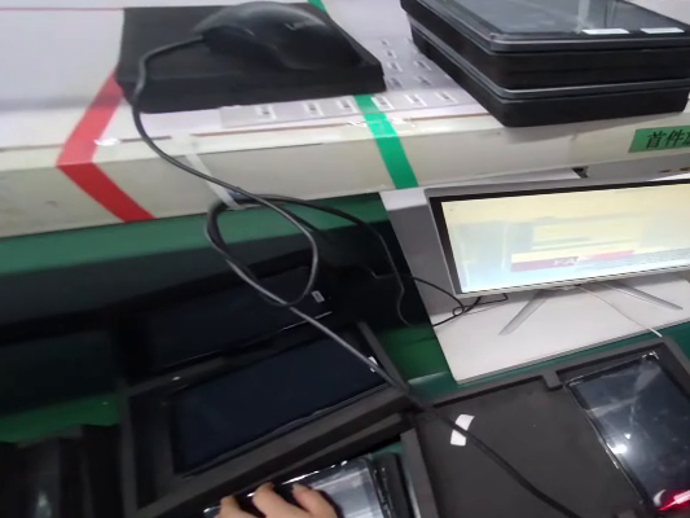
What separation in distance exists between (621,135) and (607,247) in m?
0.246

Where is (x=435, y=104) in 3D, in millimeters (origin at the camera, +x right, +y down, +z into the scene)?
(63, -147, 323)

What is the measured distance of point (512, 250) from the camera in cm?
48.0

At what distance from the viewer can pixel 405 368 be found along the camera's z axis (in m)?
0.633

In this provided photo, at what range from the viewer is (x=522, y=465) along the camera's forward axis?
45.9 cm

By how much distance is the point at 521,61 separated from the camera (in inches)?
9.86

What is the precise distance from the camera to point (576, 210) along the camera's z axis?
39.8 centimetres

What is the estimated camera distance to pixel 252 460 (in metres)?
0.528

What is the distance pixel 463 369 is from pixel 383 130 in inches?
17.67

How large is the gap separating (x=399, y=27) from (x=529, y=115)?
0.306 m

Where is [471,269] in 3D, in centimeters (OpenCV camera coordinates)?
(14.7, 1.3, 52.9)

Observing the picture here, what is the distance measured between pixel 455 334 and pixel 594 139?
0.452 metres

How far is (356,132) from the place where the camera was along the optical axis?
0.304 metres

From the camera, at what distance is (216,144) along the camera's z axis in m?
0.311

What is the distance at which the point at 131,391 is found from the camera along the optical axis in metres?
0.696

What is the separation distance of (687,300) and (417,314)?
474mm

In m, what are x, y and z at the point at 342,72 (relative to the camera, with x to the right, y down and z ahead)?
(0.004, -0.169, 0.345)
